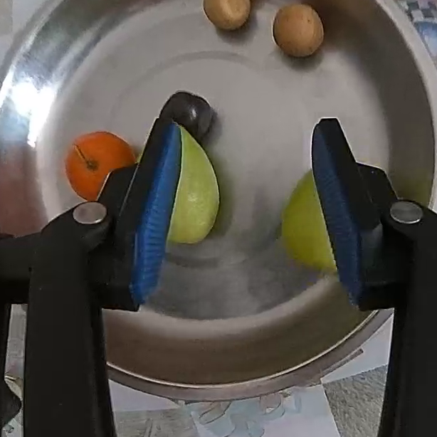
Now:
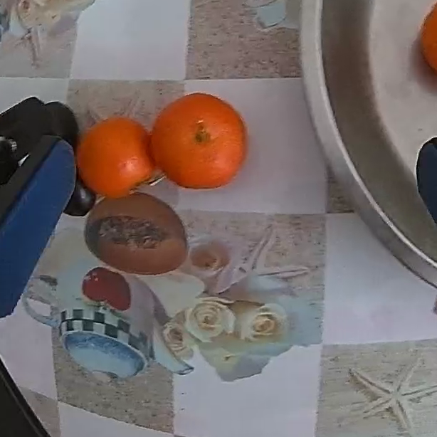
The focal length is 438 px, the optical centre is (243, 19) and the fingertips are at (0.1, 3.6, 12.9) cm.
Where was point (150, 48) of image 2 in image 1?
out of view
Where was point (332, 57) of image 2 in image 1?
[5, 204]
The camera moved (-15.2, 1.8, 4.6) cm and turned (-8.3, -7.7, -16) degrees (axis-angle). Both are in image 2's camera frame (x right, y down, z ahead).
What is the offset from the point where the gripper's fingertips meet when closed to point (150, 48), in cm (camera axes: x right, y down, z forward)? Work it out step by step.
In image 1: out of view, so can't triangulate
Depth by eye ≈ 21.9 cm
Right of the camera = (x - centre x) * depth / focal length = (150 - 243) * 21.9 / 438 = -4.6 cm
Down from the camera = (y - centre y) * depth / focal length = (48 - 19) * 21.9 / 438 = 1.4 cm
Offset = (right, down, depth) - fingertips = (-4.6, 1.4, 21.9) - (0.1, 3.6, 12.9) = (-4.7, -2.2, 9.0) cm
If I closed now, would that point be between the fingertips? no
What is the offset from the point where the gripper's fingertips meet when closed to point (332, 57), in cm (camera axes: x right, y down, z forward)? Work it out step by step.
In image 1: (5, 204)
Lens distortion: too large to triangulate
Depth by eye ≈ 17.3 cm
Right of the camera = (x - centre x) * depth / focal length = (332 - 243) * 17.3 / 438 = 3.5 cm
Down from the camera = (y - centre y) * depth / focal length = (57 - 19) * 17.3 / 438 = 1.5 cm
Offset = (right, down, depth) - fingertips = (3.5, 1.5, 17.3) - (0.1, 3.6, 12.9) = (3.4, -2.1, 4.4) cm
If I closed now, would that point be between the fingertips? no
